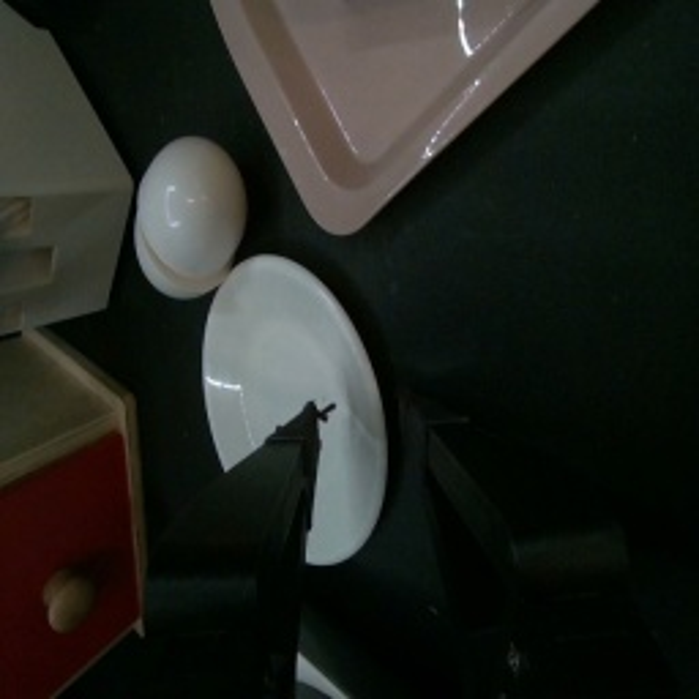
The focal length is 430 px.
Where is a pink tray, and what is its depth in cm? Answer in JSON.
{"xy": [410, 86], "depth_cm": 12.0}
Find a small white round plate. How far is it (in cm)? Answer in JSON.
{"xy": [288, 369], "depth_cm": 17.2}
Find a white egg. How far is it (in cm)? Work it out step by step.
Pixel: (195, 217)
Edge pixels: (135, 218), (244, 218)
Apparent span = 244 - 135 = 109 px
Actual span ≈ 3.9 cm
Depth = focal length * actual span / apparent span = 430 * 3.9 / 109 = 15.4 cm
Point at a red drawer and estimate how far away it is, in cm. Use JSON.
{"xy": [64, 506], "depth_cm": 23.5}
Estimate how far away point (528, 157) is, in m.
0.108
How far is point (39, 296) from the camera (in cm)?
20.7
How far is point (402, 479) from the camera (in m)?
0.152
